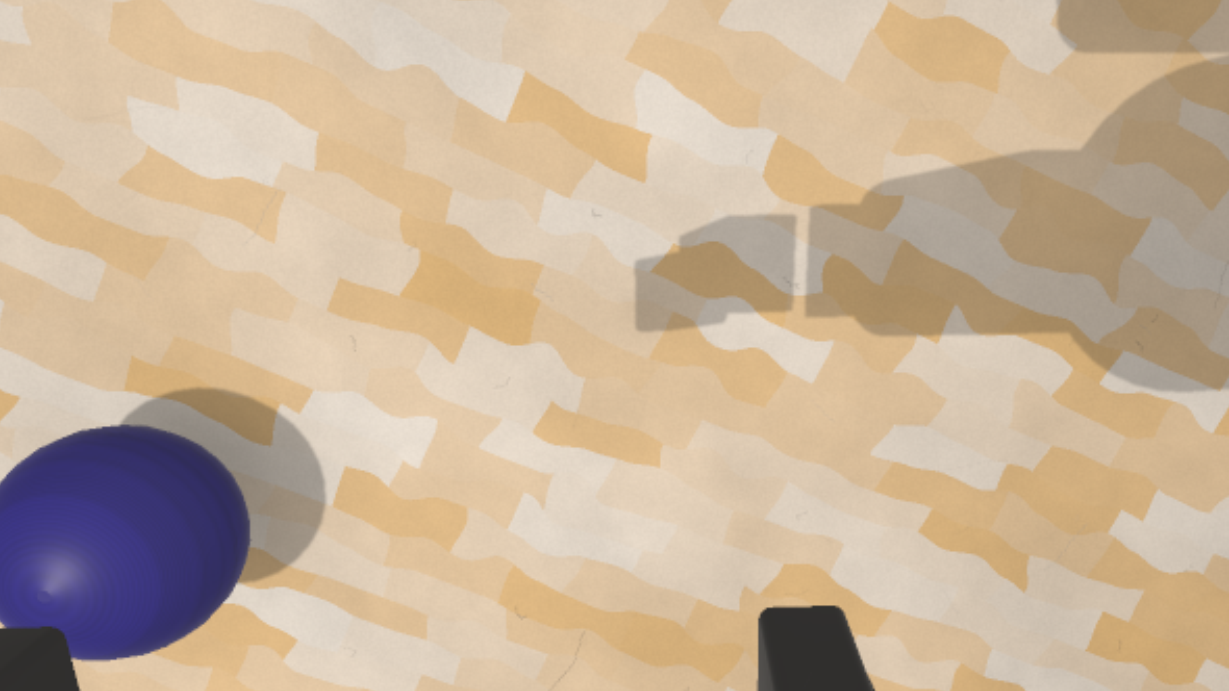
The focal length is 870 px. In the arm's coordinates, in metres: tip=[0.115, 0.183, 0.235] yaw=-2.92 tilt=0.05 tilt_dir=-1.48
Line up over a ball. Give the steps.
Ball: pixel (113, 540)
Going straight down, the gripper lands at: (564, 358)
Gap right in the image ≈ -0.094 m
Gap up in the image ≈ -0.027 m
Image right, in the arm's axes = (cos(yaw), sin(yaw)) = (cos(-2.92), sin(-2.92)) = (-0.976, -0.220)
Image up, in the arm's axes = (-sin(yaw), cos(yaw)) = (0.220, -0.976)
Move = gap right × image right + gap up × image up = -0.094 × (-0.976, -0.220) + (-0.027) × (0.220, -0.976) = (0.086, 0.047) m
Goal = tip + move = (0.115, 0.183) + (0.086, 0.047) = (0.201, 0.230) m
Length of the move = √(0.086² + 0.047²) = 0.098 m
Lined up already (within 0.02 m)? 0.098 ≥ 0.02, so no
